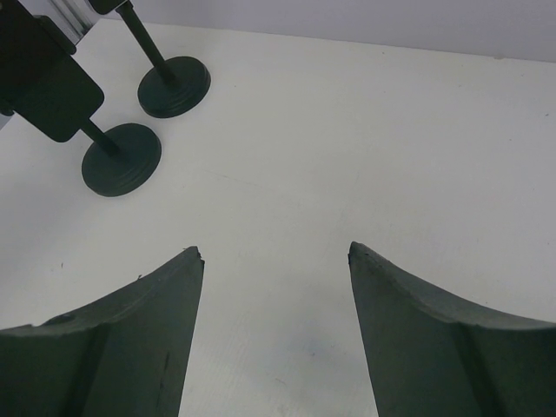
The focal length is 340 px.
* **the surface at 493,185 distance to camera (centimetres):** 34
* **the surface at 49,270 observed depth (centimetres):** 41
* **camera depth of the surface at 400,329 (centimetres):** 9
* **further back: the surface at 156,337 or the surface at 490,353:** surface at 156,337
* **the surface at 325,142/the surface at 199,380 closer to camera:** surface at 199,380
* **distance from the surface at 156,337 to the surface at 493,185 (centimetres):** 35
